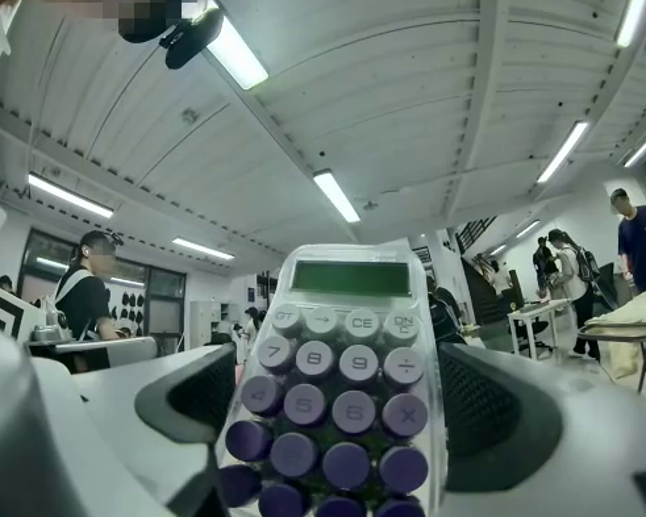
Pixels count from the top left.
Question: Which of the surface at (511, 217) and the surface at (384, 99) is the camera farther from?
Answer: the surface at (511, 217)

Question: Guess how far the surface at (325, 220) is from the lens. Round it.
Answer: 3.5 m

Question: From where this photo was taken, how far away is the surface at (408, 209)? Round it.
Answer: 3.4 m

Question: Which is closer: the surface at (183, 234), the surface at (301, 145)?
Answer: the surface at (301, 145)

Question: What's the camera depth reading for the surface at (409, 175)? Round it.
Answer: 2.5 m

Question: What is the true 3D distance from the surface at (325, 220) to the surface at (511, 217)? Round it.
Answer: 4.7 m

